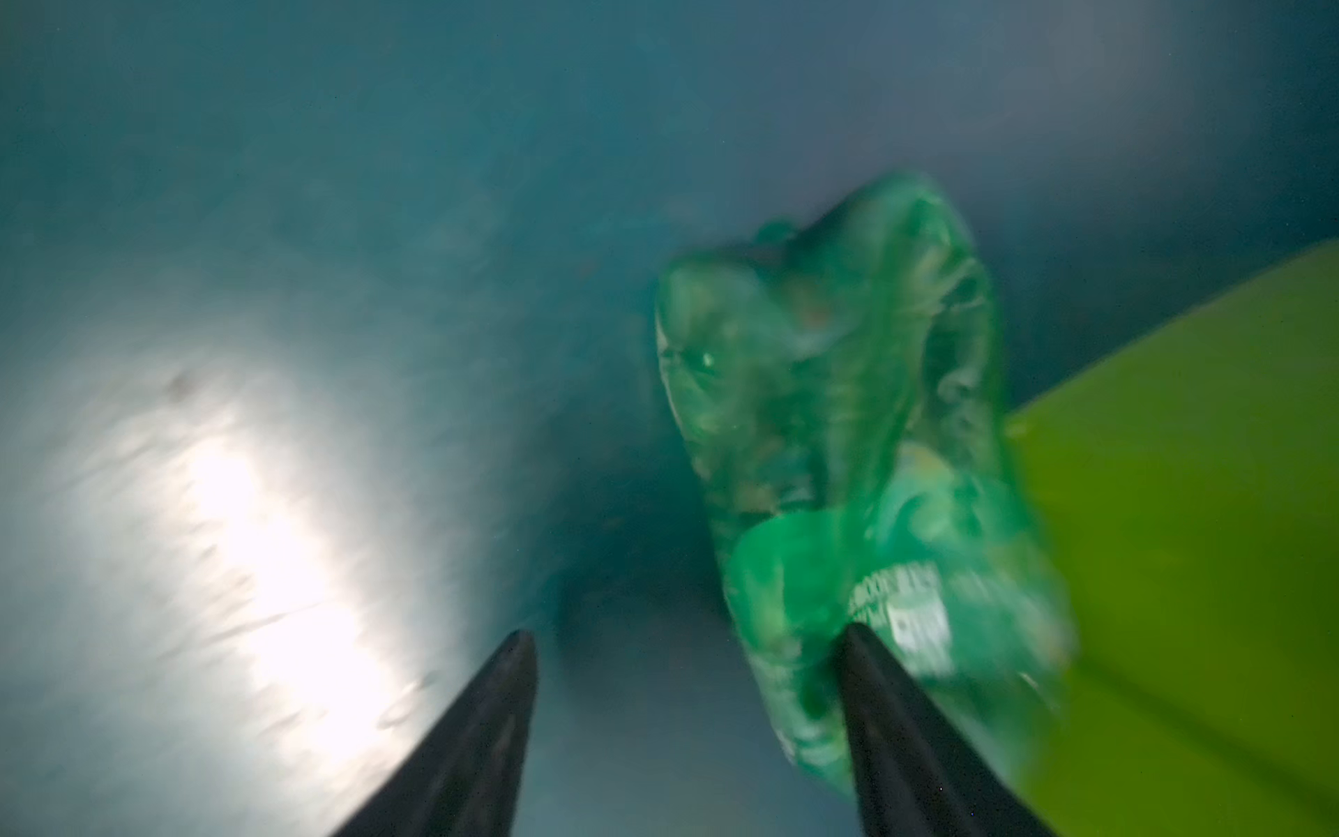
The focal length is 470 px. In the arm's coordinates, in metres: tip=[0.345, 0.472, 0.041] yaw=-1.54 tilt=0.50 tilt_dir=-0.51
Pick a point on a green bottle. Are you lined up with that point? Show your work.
Green bottle: at (858, 507)
Going straight down, the gripper lands at: (647, 608)
Gap right in the image ≈ 0.037 m
Gap up in the image ≈ 0.028 m
Image right, in the arm's axes = (cos(yaw), sin(yaw)) = (cos(-1.54), sin(-1.54)) = (0.031, -1.000)
Image up, in the arm's axes = (-sin(yaw), cos(yaw)) = (1.000, 0.031)
Move = gap right × image right + gap up × image up = 0.037 × (0.031, -1.000) + 0.028 × (1.000, 0.031) = (0.029, -0.036) m
Target = tip + move = (0.345, 0.472) + (0.029, -0.036) = (0.374, 0.436) m
Distance to move = √(0.029² + (-0.036)²) = 0.046 m
Lined up (within 0.02 m)? 0.046 ≥ 0.02, so no
